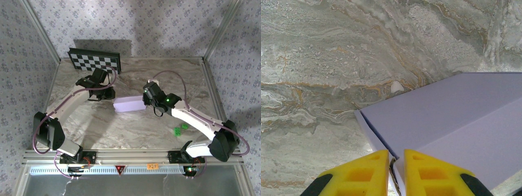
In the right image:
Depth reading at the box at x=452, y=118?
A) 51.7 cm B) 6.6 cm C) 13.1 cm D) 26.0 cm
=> C
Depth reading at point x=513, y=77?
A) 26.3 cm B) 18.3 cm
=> B
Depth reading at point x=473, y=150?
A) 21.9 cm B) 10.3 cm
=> B
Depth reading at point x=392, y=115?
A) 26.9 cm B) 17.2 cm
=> B
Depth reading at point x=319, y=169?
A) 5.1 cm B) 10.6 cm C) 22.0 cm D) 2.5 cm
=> C
